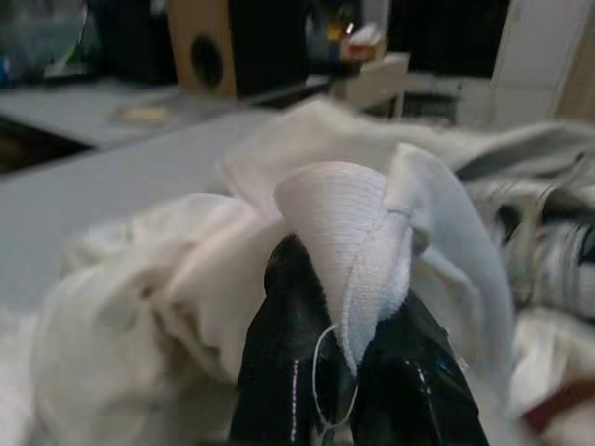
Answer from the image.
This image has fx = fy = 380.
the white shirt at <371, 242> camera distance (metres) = 0.063
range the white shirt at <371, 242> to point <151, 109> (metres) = 0.885
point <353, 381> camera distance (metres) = 0.060
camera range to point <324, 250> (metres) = 0.065
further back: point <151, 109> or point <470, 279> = point <151, 109>
